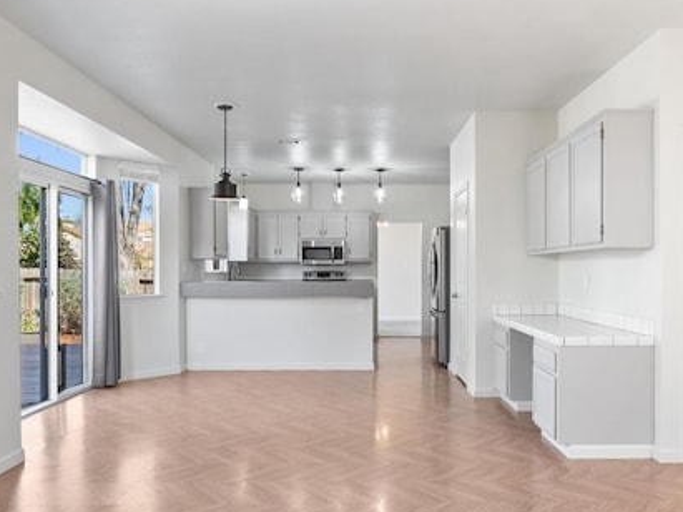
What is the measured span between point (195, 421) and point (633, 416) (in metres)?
3.21

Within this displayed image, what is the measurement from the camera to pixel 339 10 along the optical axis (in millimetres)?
3618

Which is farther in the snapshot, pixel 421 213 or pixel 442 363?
pixel 421 213

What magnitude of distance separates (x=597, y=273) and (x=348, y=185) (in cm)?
596

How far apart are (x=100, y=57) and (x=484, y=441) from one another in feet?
12.3

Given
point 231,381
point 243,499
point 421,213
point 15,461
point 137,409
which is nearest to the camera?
point 243,499

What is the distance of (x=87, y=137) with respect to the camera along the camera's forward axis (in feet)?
18.6

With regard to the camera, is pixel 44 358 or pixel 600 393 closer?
pixel 600 393

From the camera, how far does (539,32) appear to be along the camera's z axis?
3923 mm

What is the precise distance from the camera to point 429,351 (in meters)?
9.06

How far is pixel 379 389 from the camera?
6.30m

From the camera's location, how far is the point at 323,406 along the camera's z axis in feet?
18.2

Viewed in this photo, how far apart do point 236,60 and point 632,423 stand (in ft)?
11.7

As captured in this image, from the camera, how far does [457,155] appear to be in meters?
6.93

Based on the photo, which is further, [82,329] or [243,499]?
[82,329]

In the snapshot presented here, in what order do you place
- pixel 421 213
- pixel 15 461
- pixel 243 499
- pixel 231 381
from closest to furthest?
1. pixel 243 499
2. pixel 15 461
3. pixel 231 381
4. pixel 421 213

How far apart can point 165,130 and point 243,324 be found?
236 cm

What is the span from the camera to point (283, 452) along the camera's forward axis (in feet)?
13.6

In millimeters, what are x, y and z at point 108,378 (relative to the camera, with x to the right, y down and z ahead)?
(-2336, 1232, 6490)

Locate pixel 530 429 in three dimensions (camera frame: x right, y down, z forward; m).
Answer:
(1.41, 1.29, 4.65)

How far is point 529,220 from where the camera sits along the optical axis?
5647mm

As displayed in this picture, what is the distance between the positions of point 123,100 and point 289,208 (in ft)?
15.9

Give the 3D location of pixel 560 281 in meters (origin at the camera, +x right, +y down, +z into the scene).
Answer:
(2.01, 0.24, 5.75)
